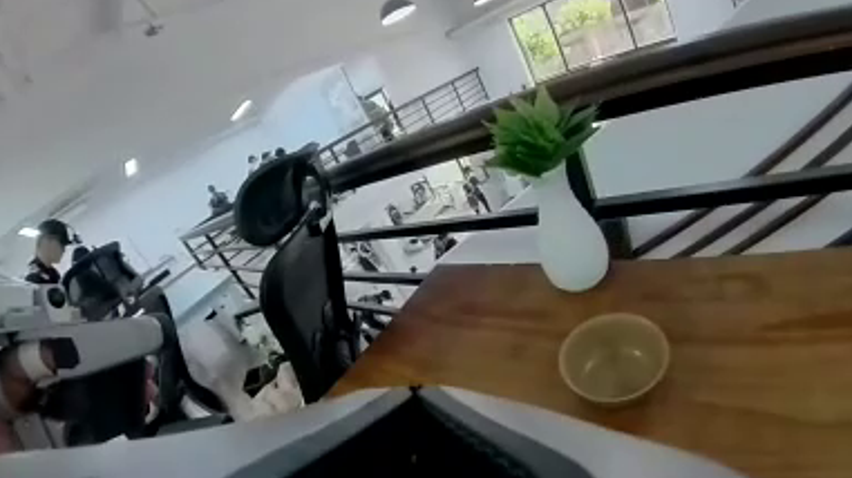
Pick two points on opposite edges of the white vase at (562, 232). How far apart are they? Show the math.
Real size ≈ 8.8 cm
Endpoints: (540, 246), (590, 217)
Size in the image = √((590 − 540)² + (246 − 217)²) = 58 px
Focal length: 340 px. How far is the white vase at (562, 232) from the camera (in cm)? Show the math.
Depth = focal length × real size ÷ size in the image = 340 × 8.8 ÷ 58 = 51.6 cm
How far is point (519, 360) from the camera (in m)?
0.451
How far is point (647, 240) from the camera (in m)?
2.022
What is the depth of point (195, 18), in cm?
361.8
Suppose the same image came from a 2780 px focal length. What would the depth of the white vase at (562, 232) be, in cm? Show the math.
Depth = focal length × real size ÷ size in the image = 2780 × 8.8 ÷ 58 = 421.8 cm
